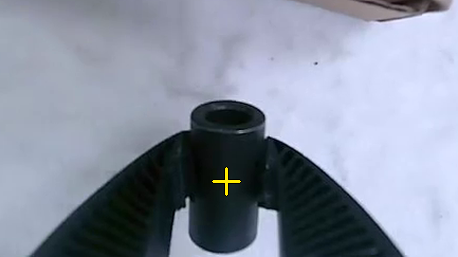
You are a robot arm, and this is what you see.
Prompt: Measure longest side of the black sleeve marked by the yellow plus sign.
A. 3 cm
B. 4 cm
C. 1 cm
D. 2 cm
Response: B

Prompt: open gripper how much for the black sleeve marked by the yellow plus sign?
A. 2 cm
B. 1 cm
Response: A

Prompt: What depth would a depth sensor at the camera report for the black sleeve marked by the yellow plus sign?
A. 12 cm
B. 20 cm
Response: A

